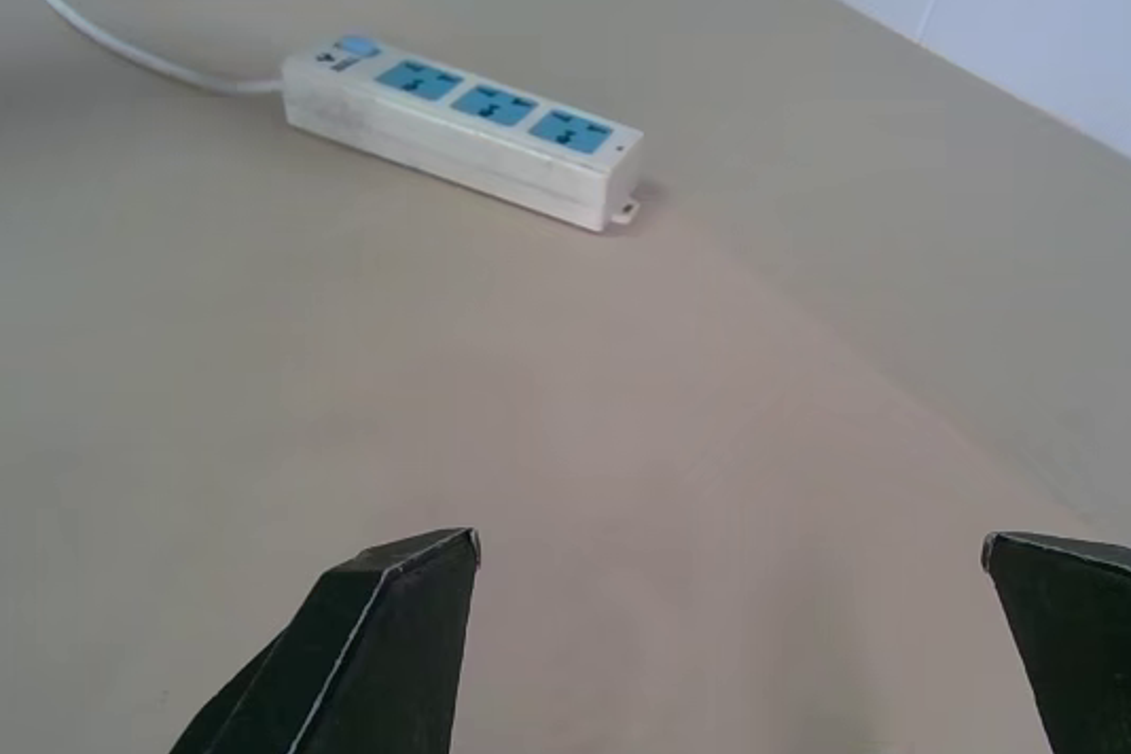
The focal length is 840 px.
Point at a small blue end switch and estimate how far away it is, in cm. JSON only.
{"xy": [577, 132], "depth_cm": 40.5}
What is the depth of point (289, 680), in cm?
6.4
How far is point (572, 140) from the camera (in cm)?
39.8
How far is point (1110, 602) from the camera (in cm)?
7.7
